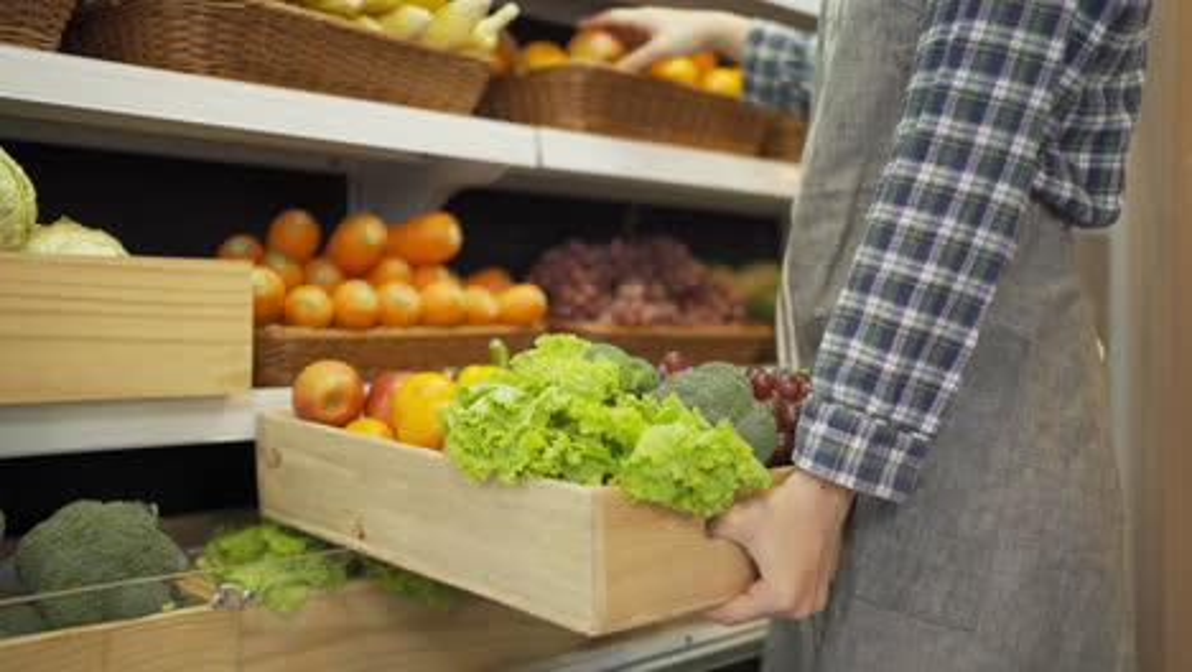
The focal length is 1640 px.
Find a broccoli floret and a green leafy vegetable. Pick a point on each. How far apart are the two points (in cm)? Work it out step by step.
Broccoli floret: at (98, 561), depth ~ 163.8 cm
Green leafy vegetable: at (273, 563), depth ~ 169.0 cm
Difference in the image plane ~ 16.5 cm
Depth difference = 169.0 - 163.8 = 5.2 cm
Total distance = sqrt(difference in the image plane**2 + depth difference**2) = sqrt(16.5**2 + 5.2**2) = 17.3 cm
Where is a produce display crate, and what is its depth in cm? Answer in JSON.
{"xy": [497, 530], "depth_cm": 149.5}
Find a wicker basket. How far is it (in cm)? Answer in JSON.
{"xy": [627, 108], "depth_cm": 218.1}
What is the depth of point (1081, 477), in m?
1.665
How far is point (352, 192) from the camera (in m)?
2.321
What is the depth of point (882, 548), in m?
1.678
